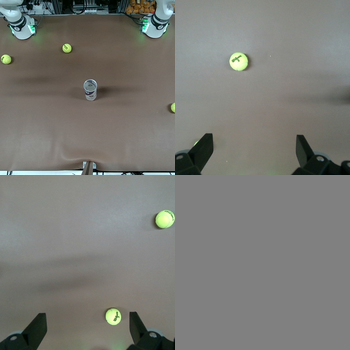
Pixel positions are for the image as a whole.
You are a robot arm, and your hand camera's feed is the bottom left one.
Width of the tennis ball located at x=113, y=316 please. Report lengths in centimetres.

about 7 cm

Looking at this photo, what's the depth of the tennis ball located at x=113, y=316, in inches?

about 24 in

